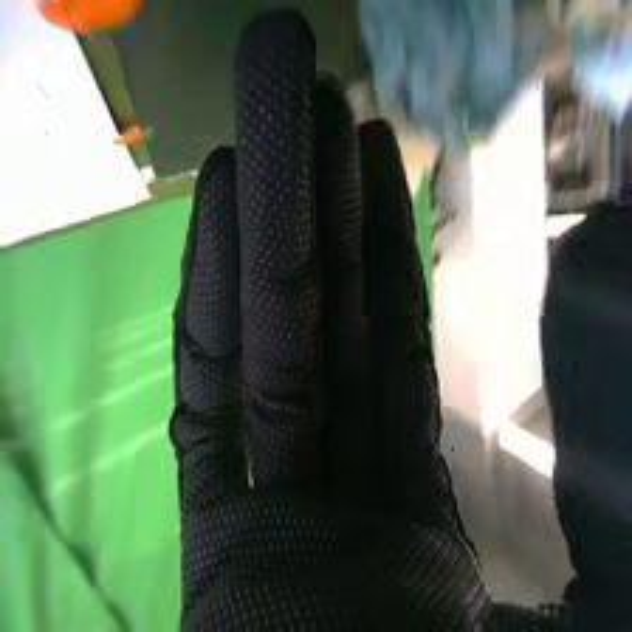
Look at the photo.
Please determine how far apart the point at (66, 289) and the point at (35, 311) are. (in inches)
3.6in
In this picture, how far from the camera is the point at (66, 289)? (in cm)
101.9cm
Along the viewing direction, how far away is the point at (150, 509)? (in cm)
118.4cm
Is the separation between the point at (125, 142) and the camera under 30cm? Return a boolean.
true
